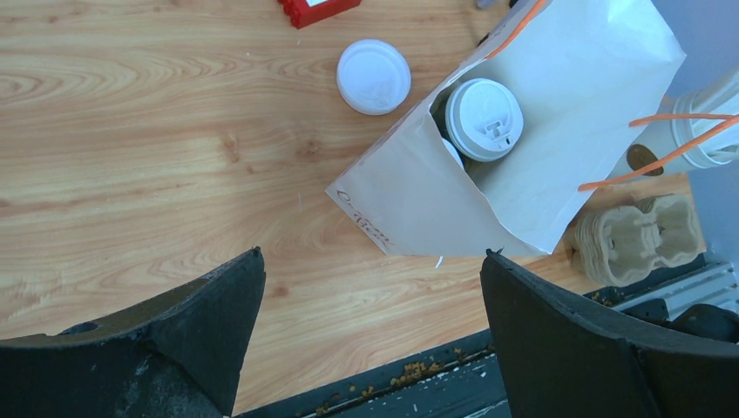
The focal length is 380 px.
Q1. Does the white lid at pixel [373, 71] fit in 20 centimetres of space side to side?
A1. Yes.

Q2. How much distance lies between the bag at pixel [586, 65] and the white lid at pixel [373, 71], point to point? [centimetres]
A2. 23.7

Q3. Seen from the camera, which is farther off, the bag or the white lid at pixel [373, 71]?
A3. white lid

